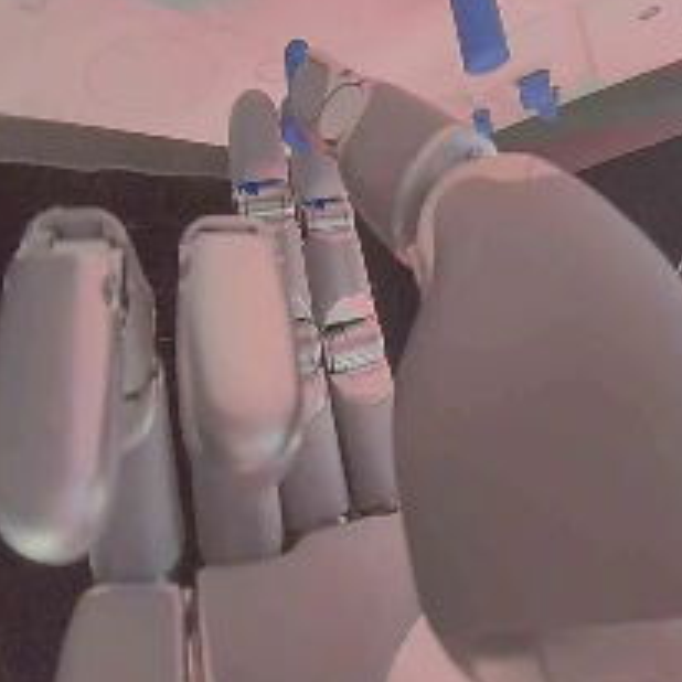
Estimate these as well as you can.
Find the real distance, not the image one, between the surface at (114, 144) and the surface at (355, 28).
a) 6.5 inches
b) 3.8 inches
a) 6.5 inches
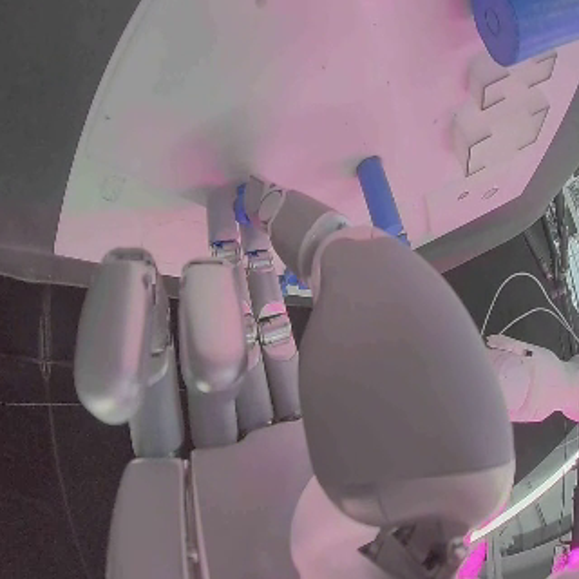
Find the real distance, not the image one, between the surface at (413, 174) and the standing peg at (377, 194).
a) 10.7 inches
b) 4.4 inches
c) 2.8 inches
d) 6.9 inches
c) 2.8 inches
